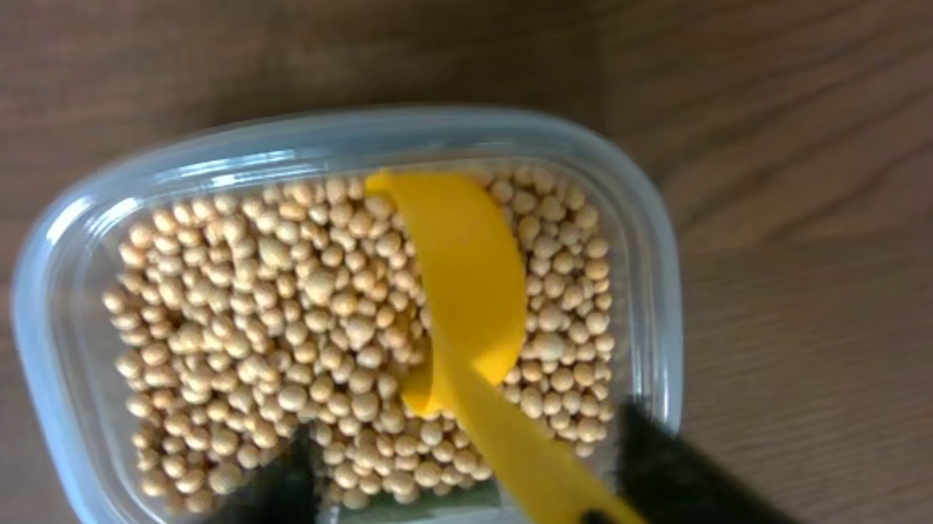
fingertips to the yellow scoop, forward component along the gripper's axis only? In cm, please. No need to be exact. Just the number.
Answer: 4
